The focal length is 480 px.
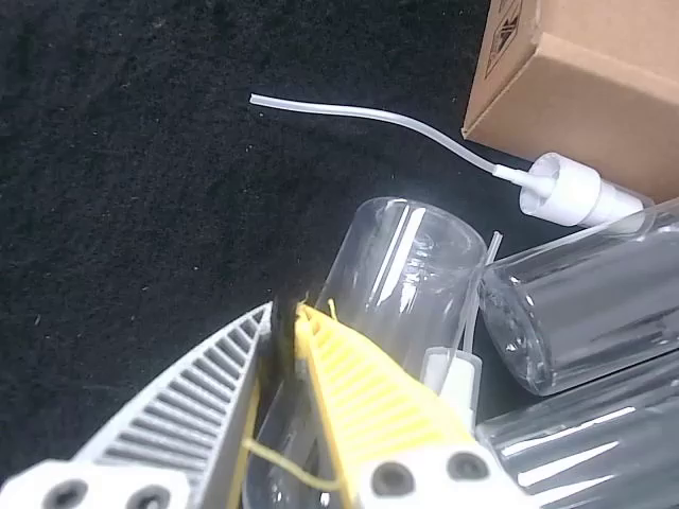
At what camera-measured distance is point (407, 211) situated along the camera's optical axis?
154 millimetres

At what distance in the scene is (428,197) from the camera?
7.54 inches

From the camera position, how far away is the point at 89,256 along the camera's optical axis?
0.172 metres

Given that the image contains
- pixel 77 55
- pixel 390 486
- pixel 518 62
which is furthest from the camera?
pixel 77 55

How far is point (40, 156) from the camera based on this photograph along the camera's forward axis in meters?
0.183

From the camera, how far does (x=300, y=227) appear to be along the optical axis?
180 millimetres

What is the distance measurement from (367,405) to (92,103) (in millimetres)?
164

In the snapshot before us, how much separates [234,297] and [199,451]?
0.286ft

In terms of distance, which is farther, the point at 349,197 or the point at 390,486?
the point at 349,197

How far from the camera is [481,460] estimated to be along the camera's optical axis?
79 mm

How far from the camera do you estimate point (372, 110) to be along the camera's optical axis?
0.202 m

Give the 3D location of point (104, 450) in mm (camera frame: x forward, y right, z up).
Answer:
(82, -38, -34)

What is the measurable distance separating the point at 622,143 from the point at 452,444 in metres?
0.132

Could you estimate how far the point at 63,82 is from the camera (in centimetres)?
19.3

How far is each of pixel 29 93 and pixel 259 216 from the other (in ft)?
0.345

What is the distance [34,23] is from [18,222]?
91 mm

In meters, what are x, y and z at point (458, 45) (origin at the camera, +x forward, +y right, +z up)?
(0.218, 0.058, 0.091)

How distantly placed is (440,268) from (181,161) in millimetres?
106

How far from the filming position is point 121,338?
16.3 cm

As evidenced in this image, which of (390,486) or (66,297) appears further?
(66,297)

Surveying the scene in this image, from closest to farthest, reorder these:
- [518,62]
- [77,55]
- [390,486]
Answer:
[390,486]
[518,62]
[77,55]

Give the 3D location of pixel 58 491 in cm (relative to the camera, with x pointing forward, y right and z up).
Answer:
(6.9, -3.9, -3.5)

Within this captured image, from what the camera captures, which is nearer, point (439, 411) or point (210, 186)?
point (439, 411)
